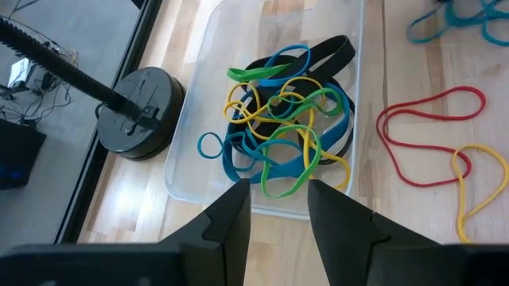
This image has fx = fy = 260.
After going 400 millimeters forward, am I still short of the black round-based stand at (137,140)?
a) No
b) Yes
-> a)
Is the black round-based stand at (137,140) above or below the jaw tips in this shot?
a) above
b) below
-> a)
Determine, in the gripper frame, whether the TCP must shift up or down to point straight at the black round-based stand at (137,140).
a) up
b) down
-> b)
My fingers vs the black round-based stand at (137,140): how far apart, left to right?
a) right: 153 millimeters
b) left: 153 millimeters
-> b)
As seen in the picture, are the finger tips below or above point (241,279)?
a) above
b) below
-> a)
